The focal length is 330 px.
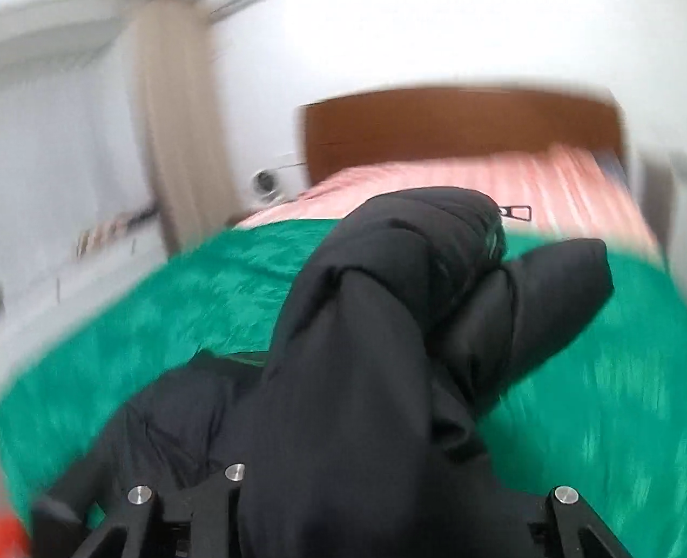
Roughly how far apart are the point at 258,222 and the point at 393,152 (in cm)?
80.6

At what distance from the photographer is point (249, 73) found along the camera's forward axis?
1.848 m

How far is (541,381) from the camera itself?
35.9 centimetres

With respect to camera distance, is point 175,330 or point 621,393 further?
point 175,330

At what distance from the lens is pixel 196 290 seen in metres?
0.795

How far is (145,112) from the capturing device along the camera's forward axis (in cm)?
161.8

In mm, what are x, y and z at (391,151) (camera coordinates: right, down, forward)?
(249, -687, 1682)

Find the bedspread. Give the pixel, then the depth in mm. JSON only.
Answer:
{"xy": [157, 302], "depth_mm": 772}

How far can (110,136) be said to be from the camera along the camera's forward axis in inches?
68.66

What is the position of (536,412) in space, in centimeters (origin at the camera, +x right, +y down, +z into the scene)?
(22.5, 14.9, 31.8)

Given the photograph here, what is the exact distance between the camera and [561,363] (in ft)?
1.238

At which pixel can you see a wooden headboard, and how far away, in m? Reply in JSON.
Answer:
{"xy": [453, 125], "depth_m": 1.497}

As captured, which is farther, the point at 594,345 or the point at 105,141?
the point at 105,141

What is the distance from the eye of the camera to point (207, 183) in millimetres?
2032

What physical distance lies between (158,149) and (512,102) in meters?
1.968

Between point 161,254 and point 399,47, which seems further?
point 161,254

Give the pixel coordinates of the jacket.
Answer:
[400, 330]

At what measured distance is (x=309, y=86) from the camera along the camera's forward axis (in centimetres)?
174.6

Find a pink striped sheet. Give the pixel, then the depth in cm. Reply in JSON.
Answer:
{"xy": [535, 183], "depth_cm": 121.5}

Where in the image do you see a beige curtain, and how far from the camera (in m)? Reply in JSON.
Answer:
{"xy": [168, 114], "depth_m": 1.711}

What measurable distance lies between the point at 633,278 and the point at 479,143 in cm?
113.5

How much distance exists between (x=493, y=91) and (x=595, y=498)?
5.609 feet
